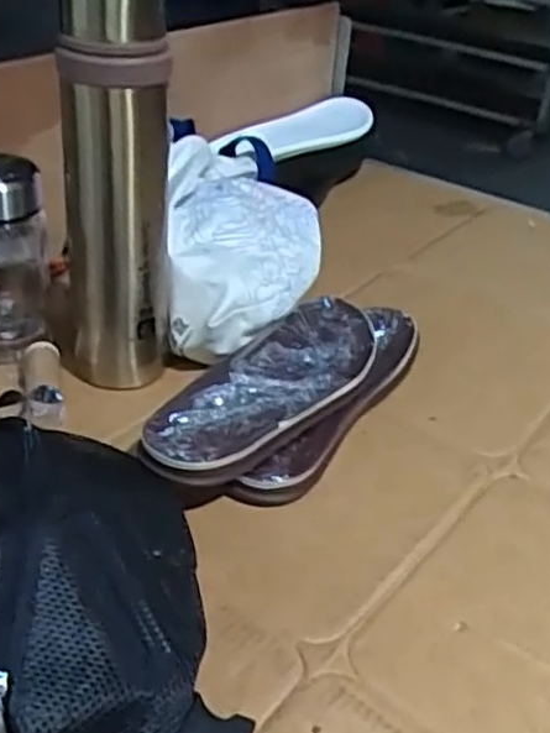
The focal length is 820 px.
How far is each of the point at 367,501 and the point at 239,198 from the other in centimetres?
32.9

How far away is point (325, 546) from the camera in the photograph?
0.56m

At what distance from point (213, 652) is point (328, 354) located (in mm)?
290

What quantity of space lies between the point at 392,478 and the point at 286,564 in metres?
0.12

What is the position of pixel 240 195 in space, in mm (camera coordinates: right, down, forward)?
(-33, -161, 785)

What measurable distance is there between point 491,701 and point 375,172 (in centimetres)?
81.9

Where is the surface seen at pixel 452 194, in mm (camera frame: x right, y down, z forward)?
(238, -230, 1125)

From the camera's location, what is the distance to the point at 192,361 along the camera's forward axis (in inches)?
27.96

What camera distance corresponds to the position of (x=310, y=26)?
42.09 inches

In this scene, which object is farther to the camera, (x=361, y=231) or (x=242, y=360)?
(x=361, y=231)

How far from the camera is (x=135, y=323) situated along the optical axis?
651mm

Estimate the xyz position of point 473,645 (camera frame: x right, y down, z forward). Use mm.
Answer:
(121, 170, 496)

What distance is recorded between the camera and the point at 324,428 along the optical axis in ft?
2.04

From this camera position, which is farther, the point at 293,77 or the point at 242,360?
the point at 293,77

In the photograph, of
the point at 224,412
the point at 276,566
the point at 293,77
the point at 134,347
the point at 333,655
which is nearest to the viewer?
the point at 333,655

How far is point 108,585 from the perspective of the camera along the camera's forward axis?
1.383 feet

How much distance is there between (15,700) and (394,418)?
0.41 meters

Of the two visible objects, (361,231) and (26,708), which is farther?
(361,231)

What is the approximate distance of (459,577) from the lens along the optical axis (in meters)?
0.54

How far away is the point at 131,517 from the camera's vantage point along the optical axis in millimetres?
470

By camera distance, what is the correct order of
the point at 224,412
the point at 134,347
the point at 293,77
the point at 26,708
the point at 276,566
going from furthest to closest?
the point at 293,77
the point at 134,347
the point at 224,412
the point at 276,566
the point at 26,708

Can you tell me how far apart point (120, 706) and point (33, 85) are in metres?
0.54

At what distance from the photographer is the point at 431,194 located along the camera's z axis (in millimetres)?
1131
